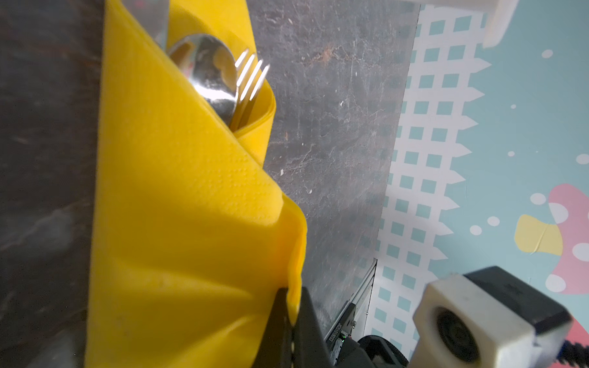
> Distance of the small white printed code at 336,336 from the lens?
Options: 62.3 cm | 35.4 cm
35.4 cm
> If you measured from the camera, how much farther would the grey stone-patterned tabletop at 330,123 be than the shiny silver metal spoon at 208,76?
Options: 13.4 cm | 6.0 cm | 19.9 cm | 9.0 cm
13.4 cm
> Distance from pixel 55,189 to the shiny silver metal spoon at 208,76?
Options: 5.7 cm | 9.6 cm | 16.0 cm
5.7 cm
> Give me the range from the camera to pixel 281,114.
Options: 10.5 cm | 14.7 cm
14.7 cm
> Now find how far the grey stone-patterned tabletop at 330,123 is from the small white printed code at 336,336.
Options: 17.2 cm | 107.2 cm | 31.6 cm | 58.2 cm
31.6 cm
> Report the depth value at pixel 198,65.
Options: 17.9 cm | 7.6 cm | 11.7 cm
7.6 cm
